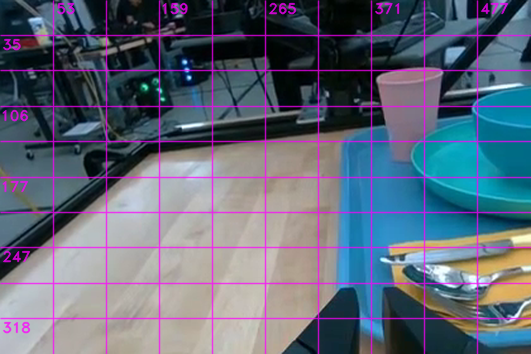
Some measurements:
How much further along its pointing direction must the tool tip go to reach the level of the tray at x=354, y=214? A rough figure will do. 30 cm.
